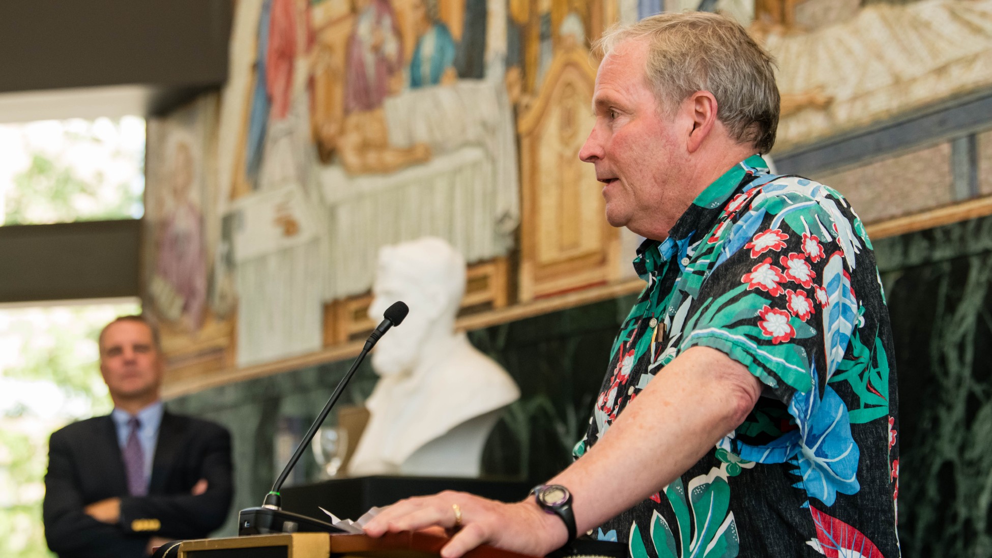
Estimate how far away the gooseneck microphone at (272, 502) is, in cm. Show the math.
Opposite edges: (406, 304), (239, 534)
True size across the view ~ 28.2 cm
Apparent size = sqrt((406 - 239)**2 + (534 - 304)**2) = 284 px
Focal length ~ 3100 px
Distance from the camera = focal length * true size / apparent size = 3100 * 28.2 / 284 = 307.8 cm
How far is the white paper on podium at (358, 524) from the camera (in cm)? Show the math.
Opposite edges: (319, 508), (383, 508)
True size across the view ~ 6.4 cm
Apparent size = 383 - 319 = 64 px
Distance from the camera = focal length * true size / apparent size = 3100 * 6.4 / 64 = 310.0 cm
